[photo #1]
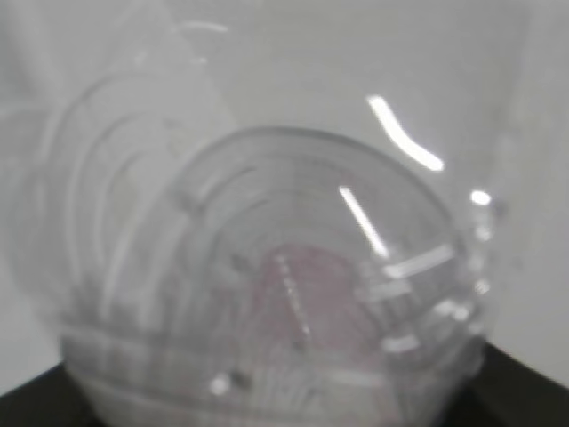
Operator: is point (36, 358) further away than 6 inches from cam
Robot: Yes.
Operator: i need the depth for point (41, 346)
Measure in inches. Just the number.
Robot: 12.3
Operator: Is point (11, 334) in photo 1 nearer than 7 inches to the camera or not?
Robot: No.
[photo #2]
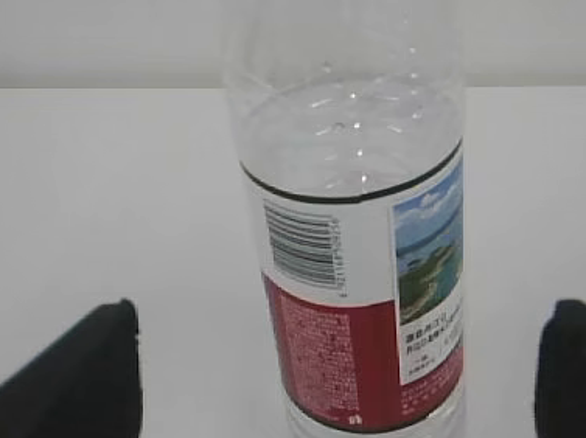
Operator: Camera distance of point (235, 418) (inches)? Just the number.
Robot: 11.5
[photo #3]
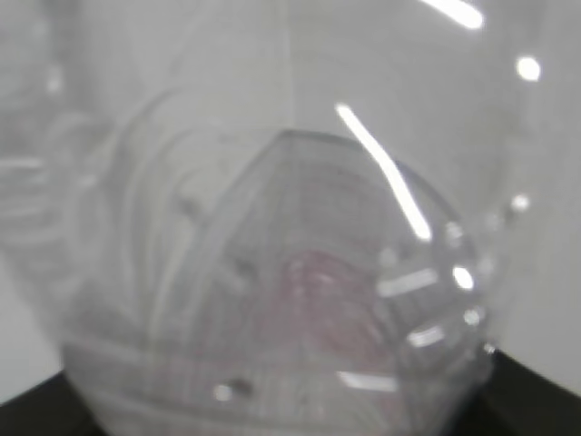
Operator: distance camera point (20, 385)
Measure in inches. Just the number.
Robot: 13.1
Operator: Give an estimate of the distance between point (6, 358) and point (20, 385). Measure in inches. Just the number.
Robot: 1.2
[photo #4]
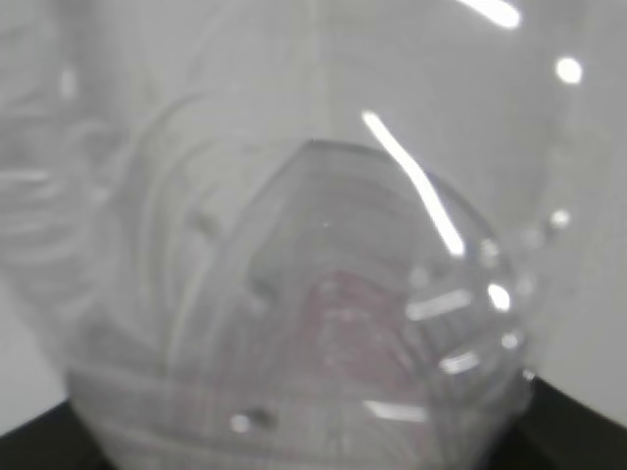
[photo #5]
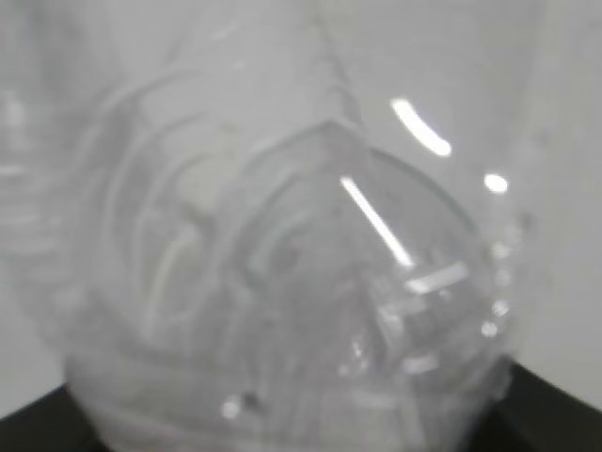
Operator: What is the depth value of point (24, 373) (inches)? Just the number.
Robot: 9.8
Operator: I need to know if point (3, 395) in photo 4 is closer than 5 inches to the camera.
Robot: No.
